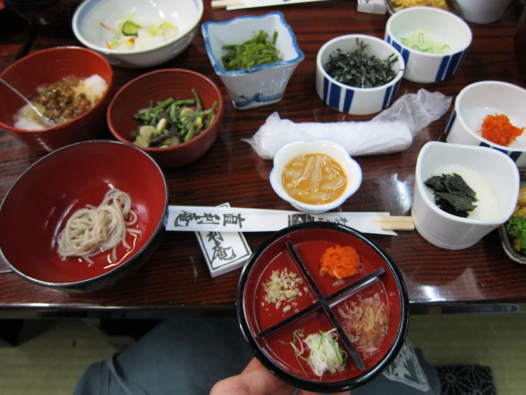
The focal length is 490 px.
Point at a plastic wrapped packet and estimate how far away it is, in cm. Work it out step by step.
Position in the image: (358, 132)
Endpoints: (244, 140), (446, 110)
Span in the image = √((446 - 244)² + (140 - 110)²) = 204 px
Physical span ≈ 18.1 cm
Depth = focal length · physical span / span in the image = 490 · 18.1 / 204 = 43.5 cm
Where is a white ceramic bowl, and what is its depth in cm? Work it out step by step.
Position in the image: (480, 178)
Endpoints: (420, 234), (505, 155)
Span in the image = √((505 - 420)² + (234 - 155)²) = 116 px
Physical span ≈ 9.0 cm
Depth = focal length · physical span / span in the image = 490 · 9.0 / 116 = 38.0 cm
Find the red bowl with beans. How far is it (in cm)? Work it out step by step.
Position in the image: (161, 93)
Endpoints: (110, 104), (220, 120)
Span in the image = √((220 - 110)² + (120 - 104)²) = 111 px
Physical span ≈ 10.0 cm
Depth = focal length · physical span / span in the image = 490 · 10.0 / 111 = 44.1 cm
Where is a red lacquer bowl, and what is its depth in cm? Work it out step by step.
Position in the image: (315, 304)
Endpoints: (244, 269), (402, 342)
Span in the image = √((402 - 244)² + (342 - 269)²) = 174 px
Physical span ≈ 12.5 cm
Depth = focal length · physical span / span in the image = 490 · 12.5 / 174 = 35.2 cm
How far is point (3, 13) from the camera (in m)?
0.538
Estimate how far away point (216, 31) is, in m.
0.471
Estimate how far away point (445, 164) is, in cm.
40.6
